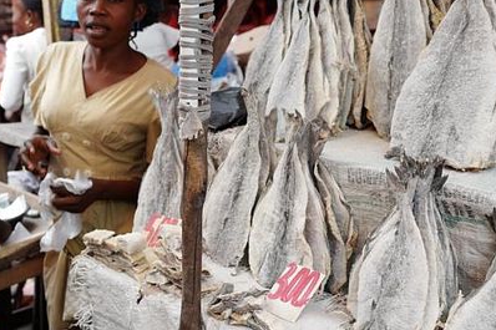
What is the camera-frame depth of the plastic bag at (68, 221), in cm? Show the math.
Edge pixels: (51, 172), (51, 251)
True size across the line of sight ≈ 31.1 cm
Size in the image = 251 − 172 = 79 px
Focal length ≈ 620 px
Distance from the camera = focal length × true size ÷ size in the image = 620 × 31.1 ÷ 79 = 244.1 cm
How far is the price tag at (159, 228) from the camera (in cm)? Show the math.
Edge pixels: (147, 246), (178, 218)
True size across the line of sight ≈ 13.4 cm
Size in the image = √((178 − 147)² + (246 − 218)²) = 42 px
Distance from the camera = focal length × true size ÷ size in the image = 620 × 13.4 ÷ 42 = 197.8 cm
